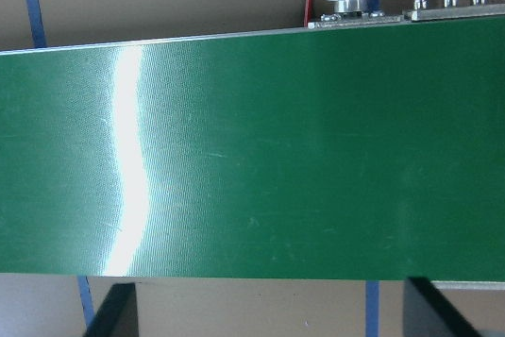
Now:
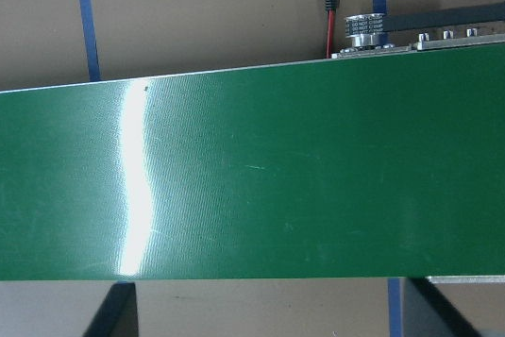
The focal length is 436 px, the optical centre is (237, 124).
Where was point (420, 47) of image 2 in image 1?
[415, 17]
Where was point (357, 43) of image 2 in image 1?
[340, 9]
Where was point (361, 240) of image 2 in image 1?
[336, 239]
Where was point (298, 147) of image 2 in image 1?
[266, 133]
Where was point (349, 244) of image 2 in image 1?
[322, 243]
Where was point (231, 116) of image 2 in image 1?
[188, 95]
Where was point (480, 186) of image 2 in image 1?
[476, 183]
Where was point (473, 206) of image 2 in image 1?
[465, 205]
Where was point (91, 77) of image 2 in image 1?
[35, 42]
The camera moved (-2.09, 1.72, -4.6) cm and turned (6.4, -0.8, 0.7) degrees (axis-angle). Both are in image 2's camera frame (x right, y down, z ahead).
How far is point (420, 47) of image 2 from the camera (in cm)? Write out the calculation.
Match in image 1: (415, 17)
Lens distortion: small
With the camera's turn undone = (415, 17) rotated by (-6.4, 0.8, -0.7) degrees = (417, 65)
Shift in y = 65 - 47 = 18 px
Pixels from centre = 65 - 124 = -59 px
Depth = (focal length × move down - pixels from centre × move ahead) / shift = (436 × 1.72 - (-59) × (-4.6)) / 18 = (749.92 - 271.4) / 18 = 478.52 / 18 = 26.6 cm
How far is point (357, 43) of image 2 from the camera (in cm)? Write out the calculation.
Match in image 1: (340, 9)
Lens distortion: small
With the camera's turn undone = (340, 9) rotated by (-6.4, 0.8, -0.7) degrees = (343, 58)
Shift in y = 58 - 43 = 15 px
Pixels from centre = 58 - 124 = -66 px
Depth = (focal length × move down - pixels from centre × move ahead) / shift = (436 × 1.72 - (-66) × (-4.6)) / 15 = (749.92 - 303.6) / 15 = 446.32 / 15 = 29.8 cm
